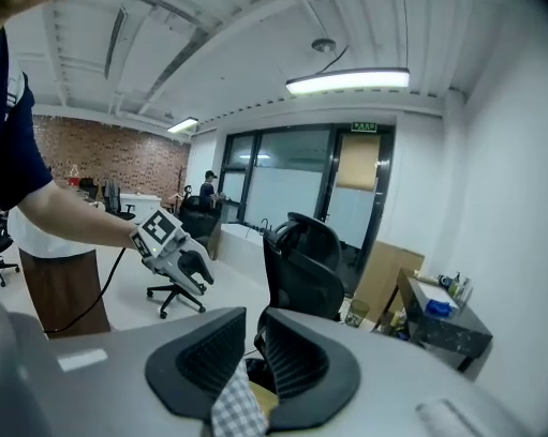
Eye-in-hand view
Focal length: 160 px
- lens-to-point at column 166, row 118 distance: 10.3 feet
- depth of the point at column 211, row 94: 7.9 feet
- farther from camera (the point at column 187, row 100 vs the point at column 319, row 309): the point at column 187, row 100
